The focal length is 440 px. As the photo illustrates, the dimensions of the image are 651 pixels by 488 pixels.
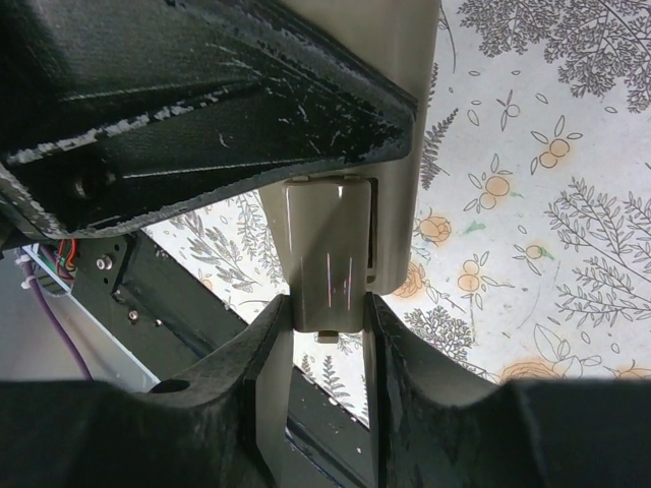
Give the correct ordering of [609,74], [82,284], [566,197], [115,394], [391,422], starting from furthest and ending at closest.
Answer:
1. [82,284]
2. [566,197]
3. [609,74]
4. [391,422]
5. [115,394]

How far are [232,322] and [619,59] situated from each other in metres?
0.308

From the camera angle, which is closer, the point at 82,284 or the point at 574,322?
the point at 574,322

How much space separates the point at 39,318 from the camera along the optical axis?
1.574ft

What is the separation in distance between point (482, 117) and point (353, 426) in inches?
9.33

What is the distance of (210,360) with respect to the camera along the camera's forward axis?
0.088m

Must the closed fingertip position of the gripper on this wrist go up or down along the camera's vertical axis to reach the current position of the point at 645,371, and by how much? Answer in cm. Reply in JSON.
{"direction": "down", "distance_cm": 5.1}

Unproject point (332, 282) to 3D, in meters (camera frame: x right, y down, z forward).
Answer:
(0.002, 0.012, 0.135)

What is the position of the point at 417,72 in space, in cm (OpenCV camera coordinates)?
(2.0, -3.6, 9.4)

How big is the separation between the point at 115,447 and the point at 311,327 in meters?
0.112

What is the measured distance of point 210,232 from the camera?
13.76 inches

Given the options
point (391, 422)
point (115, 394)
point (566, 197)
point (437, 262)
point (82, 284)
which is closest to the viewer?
point (115, 394)

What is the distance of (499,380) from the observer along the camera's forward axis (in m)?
0.275

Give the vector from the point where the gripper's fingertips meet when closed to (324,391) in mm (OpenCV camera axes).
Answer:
(-1, 94, 188)

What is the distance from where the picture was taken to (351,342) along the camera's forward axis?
0.316 m

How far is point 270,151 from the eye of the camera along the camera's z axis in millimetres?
98

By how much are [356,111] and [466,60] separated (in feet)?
0.604

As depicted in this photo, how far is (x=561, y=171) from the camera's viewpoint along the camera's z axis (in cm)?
23.4

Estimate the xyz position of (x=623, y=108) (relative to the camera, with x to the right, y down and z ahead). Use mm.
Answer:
(148, -67, 215)

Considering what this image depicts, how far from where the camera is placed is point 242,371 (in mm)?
82

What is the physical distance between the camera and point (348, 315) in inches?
5.57

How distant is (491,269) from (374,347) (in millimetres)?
184

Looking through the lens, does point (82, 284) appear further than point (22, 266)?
No

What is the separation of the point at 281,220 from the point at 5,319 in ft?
1.760

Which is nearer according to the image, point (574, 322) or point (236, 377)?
point (236, 377)

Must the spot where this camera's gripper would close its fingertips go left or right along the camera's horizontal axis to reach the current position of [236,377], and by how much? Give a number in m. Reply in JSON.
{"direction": "left", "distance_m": 0.017}

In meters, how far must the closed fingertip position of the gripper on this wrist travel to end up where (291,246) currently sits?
0.030
